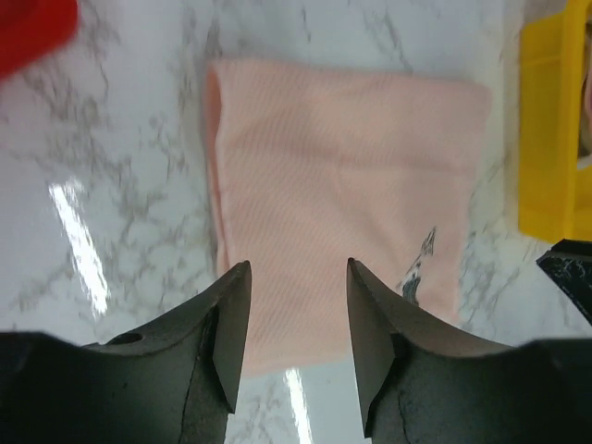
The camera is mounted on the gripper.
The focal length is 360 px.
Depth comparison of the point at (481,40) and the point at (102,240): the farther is the point at (481,40).
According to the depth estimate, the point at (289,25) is 0.267 m from the camera.
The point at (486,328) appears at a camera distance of 0.429 m.
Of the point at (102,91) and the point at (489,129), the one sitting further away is the point at (489,129).
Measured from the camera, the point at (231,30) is 0.253 m away.
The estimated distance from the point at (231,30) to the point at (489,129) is 0.267 m.
